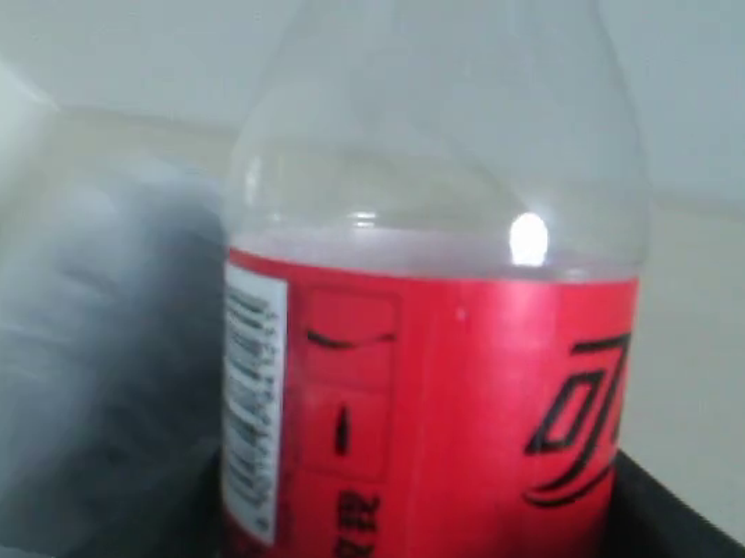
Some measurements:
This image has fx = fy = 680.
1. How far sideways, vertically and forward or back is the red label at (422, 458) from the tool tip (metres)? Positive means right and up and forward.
+0.002, +0.026, -0.031
